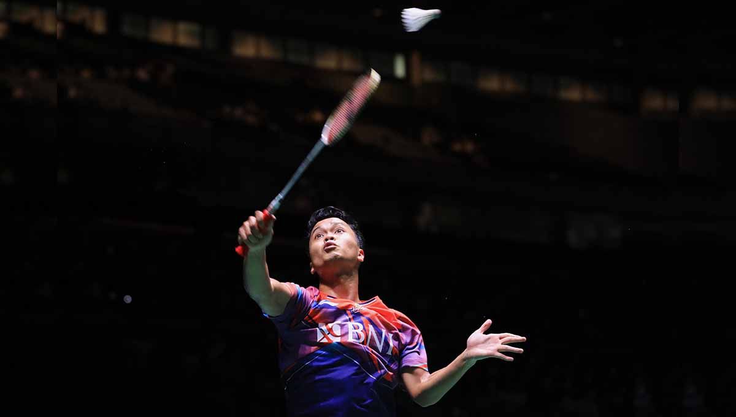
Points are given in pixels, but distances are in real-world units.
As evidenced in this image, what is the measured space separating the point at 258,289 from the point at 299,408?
0.74 m

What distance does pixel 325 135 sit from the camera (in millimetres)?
8023

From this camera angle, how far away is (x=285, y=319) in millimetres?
7812

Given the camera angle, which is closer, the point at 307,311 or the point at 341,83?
the point at 307,311

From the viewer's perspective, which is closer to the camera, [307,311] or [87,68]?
[307,311]

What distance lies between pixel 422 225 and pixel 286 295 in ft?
102

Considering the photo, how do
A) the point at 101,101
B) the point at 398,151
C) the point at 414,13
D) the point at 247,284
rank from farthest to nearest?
the point at 398,151 > the point at 101,101 > the point at 414,13 > the point at 247,284

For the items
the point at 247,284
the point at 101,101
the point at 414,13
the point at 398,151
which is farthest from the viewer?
the point at 398,151

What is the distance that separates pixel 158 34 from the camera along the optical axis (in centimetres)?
3659

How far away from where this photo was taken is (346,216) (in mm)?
8953

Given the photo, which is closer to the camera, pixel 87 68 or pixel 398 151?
pixel 87 68

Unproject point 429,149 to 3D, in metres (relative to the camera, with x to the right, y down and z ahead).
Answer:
(1.27, -1.22, 38.81)

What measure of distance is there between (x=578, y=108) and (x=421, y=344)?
35906 millimetres

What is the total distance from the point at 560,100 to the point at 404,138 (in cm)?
722

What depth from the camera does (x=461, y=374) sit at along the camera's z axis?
7.91 meters

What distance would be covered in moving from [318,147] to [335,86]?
31760 millimetres

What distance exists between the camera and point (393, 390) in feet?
27.7

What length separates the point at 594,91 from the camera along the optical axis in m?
46.4

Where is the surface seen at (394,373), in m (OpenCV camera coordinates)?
(0.11, 0.72, 8.27)

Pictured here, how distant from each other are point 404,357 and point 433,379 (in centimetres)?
38

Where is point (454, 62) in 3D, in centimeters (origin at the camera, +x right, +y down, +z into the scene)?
(203, -343, 4422)

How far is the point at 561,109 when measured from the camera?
1742 inches

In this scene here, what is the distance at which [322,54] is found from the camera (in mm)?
40812
